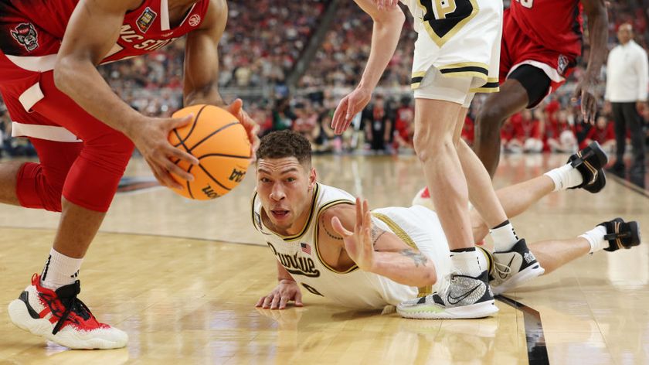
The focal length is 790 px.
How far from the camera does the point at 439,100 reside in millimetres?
3689

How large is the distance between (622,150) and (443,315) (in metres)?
8.93

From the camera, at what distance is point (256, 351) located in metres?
3.04

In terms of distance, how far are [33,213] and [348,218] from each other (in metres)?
5.51

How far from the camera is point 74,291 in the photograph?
10.7ft

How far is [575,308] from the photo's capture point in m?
3.75

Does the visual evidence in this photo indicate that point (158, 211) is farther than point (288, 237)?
Yes

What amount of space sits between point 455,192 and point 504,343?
2.66 ft

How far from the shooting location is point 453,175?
368 centimetres

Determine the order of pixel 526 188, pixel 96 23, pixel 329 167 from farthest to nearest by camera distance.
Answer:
pixel 329 167 > pixel 526 188 > pixel 96 23

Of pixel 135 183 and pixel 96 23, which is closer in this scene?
pixel 96 23

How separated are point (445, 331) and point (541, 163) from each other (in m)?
11.3

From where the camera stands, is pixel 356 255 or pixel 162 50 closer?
pixel 356 255

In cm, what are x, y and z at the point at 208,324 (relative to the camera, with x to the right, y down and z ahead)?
(-52, 63, 352)

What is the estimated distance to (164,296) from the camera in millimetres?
4117

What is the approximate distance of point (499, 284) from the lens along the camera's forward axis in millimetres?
4102

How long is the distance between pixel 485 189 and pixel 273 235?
121cm

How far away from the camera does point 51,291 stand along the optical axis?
3.22 m

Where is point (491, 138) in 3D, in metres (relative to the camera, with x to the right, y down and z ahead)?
(1.04, -0.28, 4.90)

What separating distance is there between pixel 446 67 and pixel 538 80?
1.61m

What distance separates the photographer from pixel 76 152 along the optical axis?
3.62 m

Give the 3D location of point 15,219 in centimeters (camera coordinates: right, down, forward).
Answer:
(-297, 35, 756)

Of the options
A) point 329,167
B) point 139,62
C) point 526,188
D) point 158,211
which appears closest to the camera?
point 526,188
